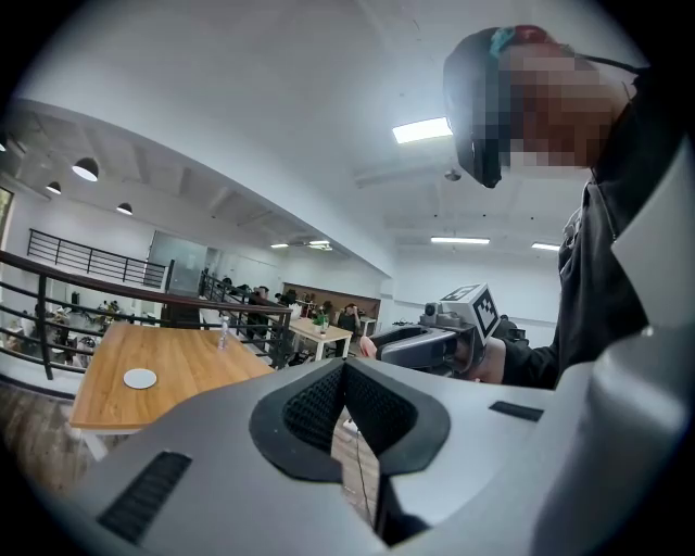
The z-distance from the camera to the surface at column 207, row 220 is 425 cm.
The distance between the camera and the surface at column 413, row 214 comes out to 296 cm.
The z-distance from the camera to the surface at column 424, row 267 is 379 cm.
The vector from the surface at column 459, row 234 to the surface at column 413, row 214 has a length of 119 cm.
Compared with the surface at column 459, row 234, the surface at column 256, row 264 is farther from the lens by 243 cm.
